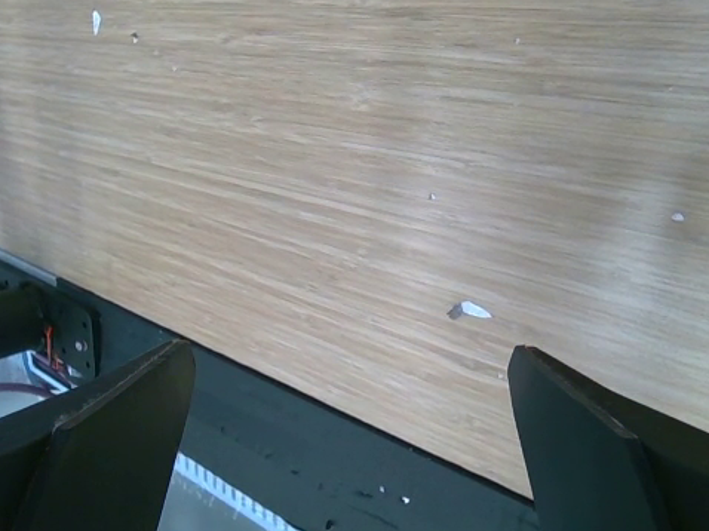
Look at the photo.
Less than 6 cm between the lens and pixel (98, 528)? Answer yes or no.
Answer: no
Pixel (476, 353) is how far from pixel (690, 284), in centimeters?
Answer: The direct distance between pixel (690, 284) and pixel (476, 353) works out to 10.7 cm.
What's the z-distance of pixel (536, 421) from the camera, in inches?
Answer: Measured from the camera, pixel (536, 421) is 4.9 in away.
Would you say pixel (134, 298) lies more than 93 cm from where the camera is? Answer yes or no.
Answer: no
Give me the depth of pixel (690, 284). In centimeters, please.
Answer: The distance between the lens and pixel (690, 284) is 23.7 cm.
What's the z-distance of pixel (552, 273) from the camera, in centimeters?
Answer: Pixel (552, 273) lies at roughly 27.0 cm from the camera.
